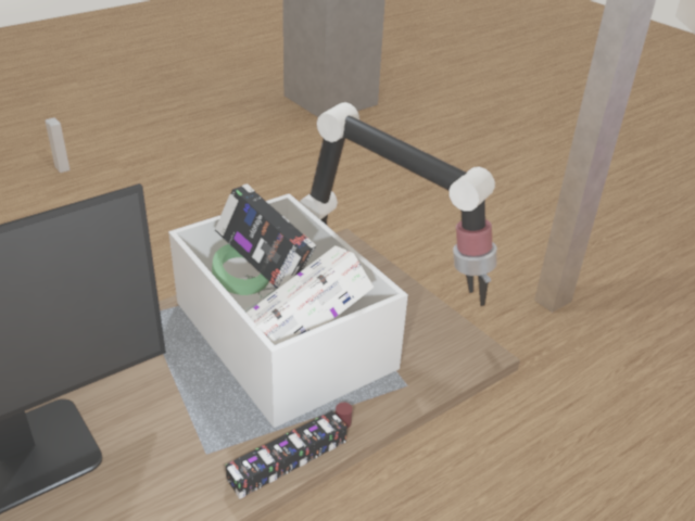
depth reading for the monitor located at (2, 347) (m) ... 1.02
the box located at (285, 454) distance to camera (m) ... 1.13
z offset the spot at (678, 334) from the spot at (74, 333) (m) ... 1.58
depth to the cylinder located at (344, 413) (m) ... 1.21
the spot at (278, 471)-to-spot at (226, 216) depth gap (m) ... 0.21
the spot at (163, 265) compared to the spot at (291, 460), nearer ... spot at (291, 460)
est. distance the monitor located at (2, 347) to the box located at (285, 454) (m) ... 0.44
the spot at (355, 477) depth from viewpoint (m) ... 2.11
